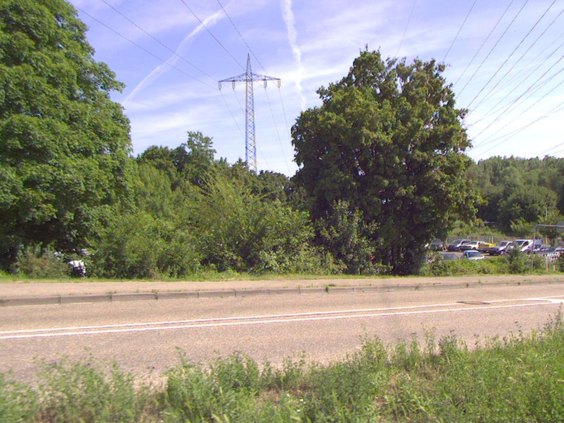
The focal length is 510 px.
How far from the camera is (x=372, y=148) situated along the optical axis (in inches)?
1003

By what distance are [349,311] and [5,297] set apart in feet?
21.4

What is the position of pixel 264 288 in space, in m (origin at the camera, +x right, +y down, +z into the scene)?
(-0.45, 1.92, 13.14)

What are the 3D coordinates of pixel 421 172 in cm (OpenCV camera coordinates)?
(601, -159, 2206)

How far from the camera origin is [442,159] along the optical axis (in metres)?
22.2

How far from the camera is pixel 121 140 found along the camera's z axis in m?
19.1

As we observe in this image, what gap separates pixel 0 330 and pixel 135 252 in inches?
412

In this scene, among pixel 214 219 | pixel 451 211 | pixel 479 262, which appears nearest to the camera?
pixel 214 219

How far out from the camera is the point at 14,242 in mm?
14957

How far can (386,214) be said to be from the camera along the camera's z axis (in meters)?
21.7

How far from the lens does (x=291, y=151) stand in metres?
26.8

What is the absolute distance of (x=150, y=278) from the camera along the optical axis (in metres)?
13.2

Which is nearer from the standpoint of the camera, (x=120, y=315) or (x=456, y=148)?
(x=120, y=315)

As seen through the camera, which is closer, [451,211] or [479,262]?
[451,211]

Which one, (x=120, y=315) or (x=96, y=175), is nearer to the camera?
(x=120, y=315)

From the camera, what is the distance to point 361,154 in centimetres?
2227

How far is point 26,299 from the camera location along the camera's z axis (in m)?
9.74

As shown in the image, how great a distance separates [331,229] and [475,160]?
22.8ft

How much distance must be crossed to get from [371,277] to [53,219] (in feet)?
34.0

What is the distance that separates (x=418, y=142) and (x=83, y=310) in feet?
59.7

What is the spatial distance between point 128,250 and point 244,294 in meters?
6.11

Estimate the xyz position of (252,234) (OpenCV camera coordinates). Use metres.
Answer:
(-1.07, 0.83, 19.09)

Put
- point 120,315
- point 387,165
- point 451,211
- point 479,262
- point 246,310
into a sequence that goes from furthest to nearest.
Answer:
point 479,262 → point 451,211 → point 387,165 → point 246,310 → point 120,315
